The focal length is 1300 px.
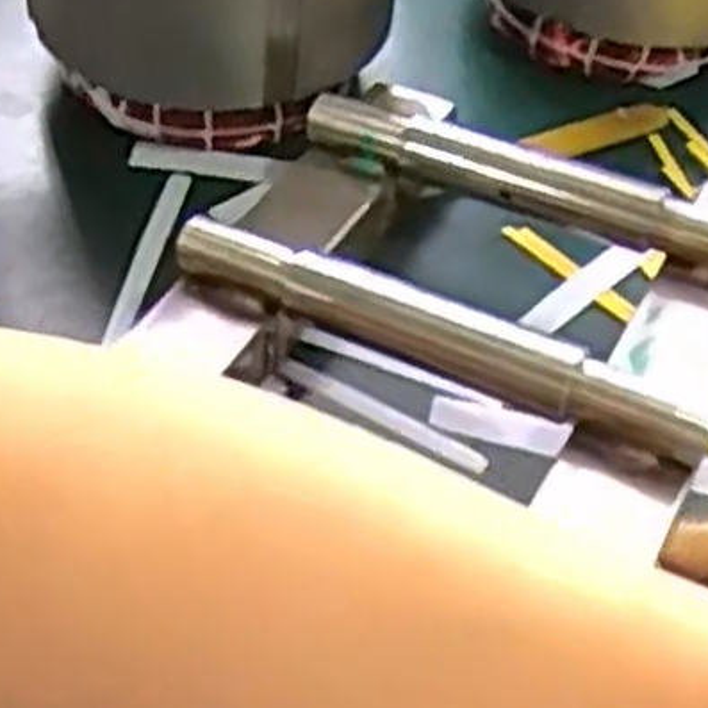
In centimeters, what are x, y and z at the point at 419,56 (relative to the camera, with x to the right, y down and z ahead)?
(3.1, -14.2, 61.5)

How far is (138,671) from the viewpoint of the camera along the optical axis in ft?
0.68

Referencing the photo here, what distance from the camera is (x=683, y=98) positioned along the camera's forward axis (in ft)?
1.97

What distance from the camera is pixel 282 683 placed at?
20.1cm

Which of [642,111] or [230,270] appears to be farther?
[642,111]

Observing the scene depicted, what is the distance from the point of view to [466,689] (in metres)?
0.19

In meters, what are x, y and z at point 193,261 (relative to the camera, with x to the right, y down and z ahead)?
(-0.054, -0.031, 0.433)

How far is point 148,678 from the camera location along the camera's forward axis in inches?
8.12

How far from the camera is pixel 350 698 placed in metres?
0.20

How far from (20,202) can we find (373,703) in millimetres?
368

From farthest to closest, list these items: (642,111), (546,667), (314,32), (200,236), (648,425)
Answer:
1. (642,111)
2. (314,32)
3. (200,236)
4. (648,425)
5. (546,667)

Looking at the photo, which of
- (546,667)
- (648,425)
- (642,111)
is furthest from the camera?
(642,111)

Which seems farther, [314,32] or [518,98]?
[518,98]

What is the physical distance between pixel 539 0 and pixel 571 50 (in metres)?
0.03

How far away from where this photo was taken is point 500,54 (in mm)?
616

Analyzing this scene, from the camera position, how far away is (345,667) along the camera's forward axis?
197 millimetres

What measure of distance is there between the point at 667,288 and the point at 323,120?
14.2 centimetres

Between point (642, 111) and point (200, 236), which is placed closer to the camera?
point (200, 236)

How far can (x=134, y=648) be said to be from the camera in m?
0.20

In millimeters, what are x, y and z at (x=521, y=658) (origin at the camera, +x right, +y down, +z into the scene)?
(24, 43, 188)

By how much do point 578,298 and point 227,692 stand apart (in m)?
0.32

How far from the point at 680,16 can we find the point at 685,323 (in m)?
0.19

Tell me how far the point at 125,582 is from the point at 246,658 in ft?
0.07
